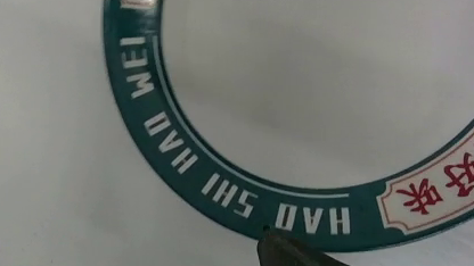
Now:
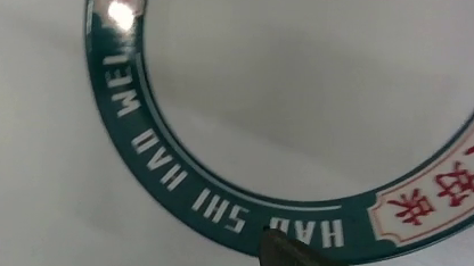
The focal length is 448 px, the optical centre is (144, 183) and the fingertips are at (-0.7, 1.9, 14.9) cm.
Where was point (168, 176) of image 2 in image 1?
[178, 159]
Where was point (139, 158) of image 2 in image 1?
[151, 140]
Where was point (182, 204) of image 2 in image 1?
[192, 187]
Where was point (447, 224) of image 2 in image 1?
[454, 214]
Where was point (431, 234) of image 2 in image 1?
[438, 223]
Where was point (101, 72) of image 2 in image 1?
[118, 52]
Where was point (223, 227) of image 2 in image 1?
[232, 212]
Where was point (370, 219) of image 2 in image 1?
[379, 207]
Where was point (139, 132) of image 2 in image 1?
[152, 114]
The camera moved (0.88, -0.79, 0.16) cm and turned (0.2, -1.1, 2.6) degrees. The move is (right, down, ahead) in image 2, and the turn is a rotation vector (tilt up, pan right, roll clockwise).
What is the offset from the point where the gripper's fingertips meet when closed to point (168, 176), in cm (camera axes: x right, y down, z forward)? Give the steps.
Same point in image 1: (178, 159)
Lens distortion: small
Corrected for the turn = (178, 159) rotated by (-0.2, 1.1, -2.6) degrees = (186, 159)
Disparity in x = 186 − 168 = 18 px
Pixels from centre = 186 − 144 = 42 px
Depth = (focal length × move right − pixels from centre × move ahead) / disparity = (448 × 0.88 − 42 × 0.16) / 18 = (394.24 − 6.72) / 18 = 387.52 / 18 = 21.5 cm
Right of the camera = (x − centre x) × depth / focal length = (168 − 144) × 21.5 / 448 = 1.2 cm
Down from the camera = (y − centre y) × depth / focal length = (176 − 183) × 21.5 / 448 = -0.3 cm
From the fingertips = (right, down, depth) − fingertips = (1.2, -0.3, 21.5) − (-0.7, 1.9, 14.9) = (1.9, -2.2, 6.6) cm
Between the fingers? no
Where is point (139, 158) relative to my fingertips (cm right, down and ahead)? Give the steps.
Same point in image 1: (151, 140)
Lens distortion: small
Corrected for the turn = (151, 140) rotated by (-0.2, 1.1, -2.6) degrees = (158, 141)
Disparity in x = 158 − 139 = 19 px
Pixels from centre = 158 − 144 = 14 px
Depth = (focal length × move right − pixels from centre × move ahead) / disparity = (448 × 0.88 − 14 × 0.16) / 19 = (394.24 − 2.24) / 19 = 392 / 19 = 20.6 cm
Right of the camera = (x − centre x) × depth / focal length = (139 − 144) × 20.6 / 448 = -0.2 cm
Down from the camera = (y − centre y) × depth / focal length = (158 − 183) × 20.6 / 448 = -1.1 cm
From the fingertips = (right, down, depth) − fingertips = (-0.2, -1.1, 20.6) − (-0.7, 1.9, 14.9) = (0.5, -3.0, 5.7) cm
Between the fingers? no
